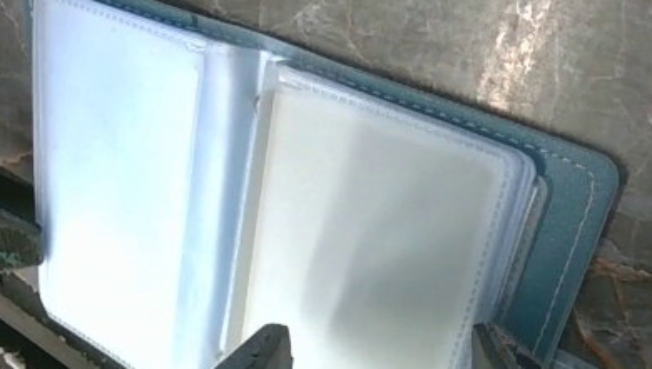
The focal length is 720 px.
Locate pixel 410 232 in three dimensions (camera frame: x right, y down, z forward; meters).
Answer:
(0.018, 0.010, 0.151)

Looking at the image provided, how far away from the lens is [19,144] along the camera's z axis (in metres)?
0.229

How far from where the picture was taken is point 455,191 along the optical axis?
14.3 centimetres

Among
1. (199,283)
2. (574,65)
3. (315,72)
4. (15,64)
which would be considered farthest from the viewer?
(15,64)

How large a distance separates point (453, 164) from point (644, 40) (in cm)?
4.1

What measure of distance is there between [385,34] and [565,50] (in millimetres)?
38

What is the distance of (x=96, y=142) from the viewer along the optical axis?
0.622 ft

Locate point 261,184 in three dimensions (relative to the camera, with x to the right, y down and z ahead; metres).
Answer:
(-0.014, 0.000, 0.170)

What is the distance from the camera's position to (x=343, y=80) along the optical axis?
15.8 centimetres

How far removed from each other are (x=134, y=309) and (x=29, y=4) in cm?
9.0

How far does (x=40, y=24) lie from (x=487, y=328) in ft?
0.443

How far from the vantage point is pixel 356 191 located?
0.512 ft

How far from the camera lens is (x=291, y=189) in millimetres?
166

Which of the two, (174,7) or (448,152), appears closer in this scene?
(448,152)

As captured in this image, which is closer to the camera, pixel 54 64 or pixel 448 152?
pixel 448 152

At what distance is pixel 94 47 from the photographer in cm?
18.4

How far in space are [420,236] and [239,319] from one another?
0.057 metres

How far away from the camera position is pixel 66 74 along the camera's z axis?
190 mm

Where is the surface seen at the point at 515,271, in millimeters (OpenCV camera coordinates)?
(38, 18, 142)

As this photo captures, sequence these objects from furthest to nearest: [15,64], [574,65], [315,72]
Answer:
[15,64] > [315,72] > [574,65]

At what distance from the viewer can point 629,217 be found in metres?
0.130

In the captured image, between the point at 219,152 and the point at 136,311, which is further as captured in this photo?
the point at 136,311
